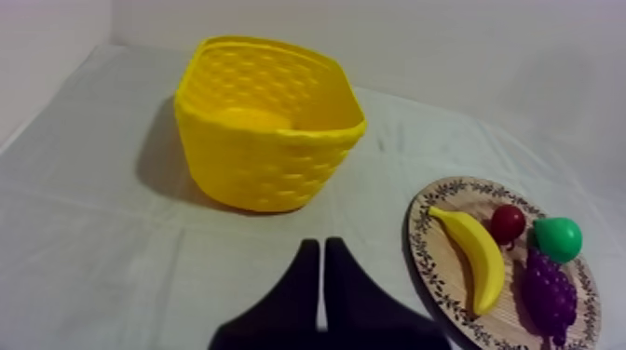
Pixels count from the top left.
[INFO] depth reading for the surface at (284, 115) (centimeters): 53
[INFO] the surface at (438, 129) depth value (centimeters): 65
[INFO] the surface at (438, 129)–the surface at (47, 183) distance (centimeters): 63
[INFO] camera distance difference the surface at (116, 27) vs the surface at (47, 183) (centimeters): 27
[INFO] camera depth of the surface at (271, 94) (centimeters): 52
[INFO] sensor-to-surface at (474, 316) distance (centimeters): 33
